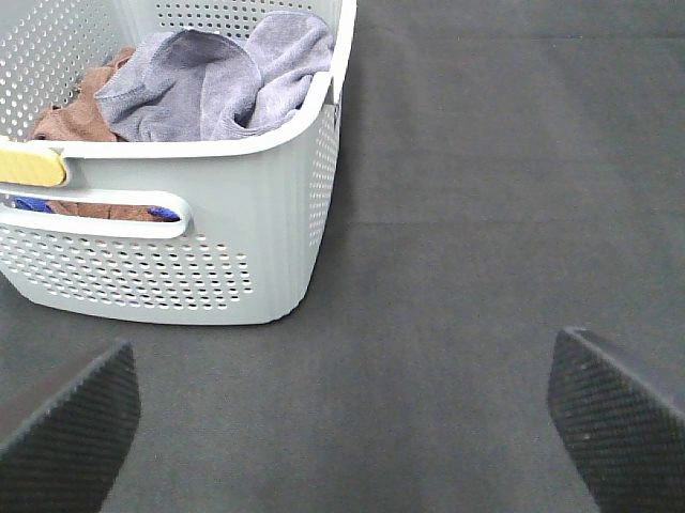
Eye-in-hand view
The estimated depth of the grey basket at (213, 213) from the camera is 29 cm.
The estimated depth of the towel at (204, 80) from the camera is 48 cm.
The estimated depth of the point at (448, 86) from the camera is 61 cm.
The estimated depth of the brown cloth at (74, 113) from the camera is 45 cm.
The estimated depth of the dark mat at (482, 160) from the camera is 53 cm.
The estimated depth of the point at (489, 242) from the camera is 46 cm.
